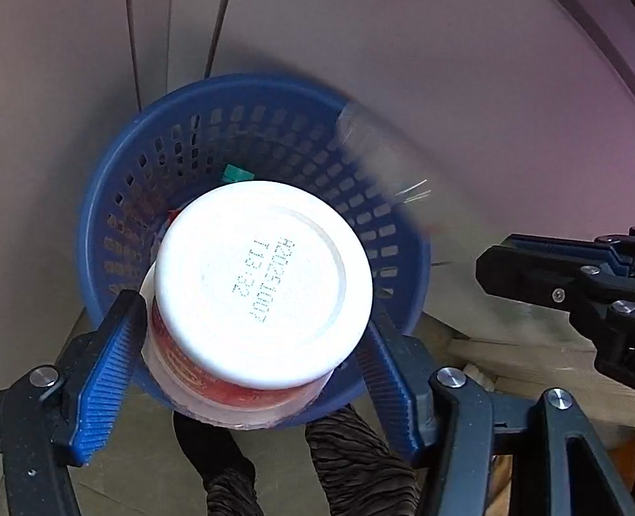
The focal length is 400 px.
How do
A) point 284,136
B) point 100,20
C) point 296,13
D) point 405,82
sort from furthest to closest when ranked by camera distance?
point 284,136
point 405,82
point 296,13
point 100,20

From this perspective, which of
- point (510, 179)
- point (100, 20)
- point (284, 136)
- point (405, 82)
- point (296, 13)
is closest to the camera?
point (100, 20)

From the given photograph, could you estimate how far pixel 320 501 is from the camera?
0.836 metres

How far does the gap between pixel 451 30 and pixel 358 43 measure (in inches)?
2.62

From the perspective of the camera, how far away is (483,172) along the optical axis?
0.306m

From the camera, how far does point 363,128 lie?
0.297 meters

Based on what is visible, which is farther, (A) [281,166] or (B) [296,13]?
(A) [281,166]

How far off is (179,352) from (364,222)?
0.289 meters

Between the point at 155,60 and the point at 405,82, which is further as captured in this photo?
the point at 155,60

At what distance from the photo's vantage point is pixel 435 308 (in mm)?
797

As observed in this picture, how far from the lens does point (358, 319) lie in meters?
0.098

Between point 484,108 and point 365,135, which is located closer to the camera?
point 484,108

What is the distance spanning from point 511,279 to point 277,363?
0.094m

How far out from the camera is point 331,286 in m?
0.100

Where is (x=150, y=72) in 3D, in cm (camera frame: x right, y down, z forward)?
(-14.9, -16.8, 31.0)

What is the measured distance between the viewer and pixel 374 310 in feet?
0.357

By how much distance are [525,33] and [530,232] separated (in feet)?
0.759

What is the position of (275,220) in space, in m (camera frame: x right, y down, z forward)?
(-0.011, -0.010, 0.102)

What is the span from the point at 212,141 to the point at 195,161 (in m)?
0.032

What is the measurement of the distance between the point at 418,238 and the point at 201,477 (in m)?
0.698

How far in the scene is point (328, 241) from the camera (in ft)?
0.341

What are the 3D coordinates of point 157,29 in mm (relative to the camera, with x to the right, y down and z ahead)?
(-124, -182, 262)

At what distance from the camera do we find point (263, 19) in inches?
9.45
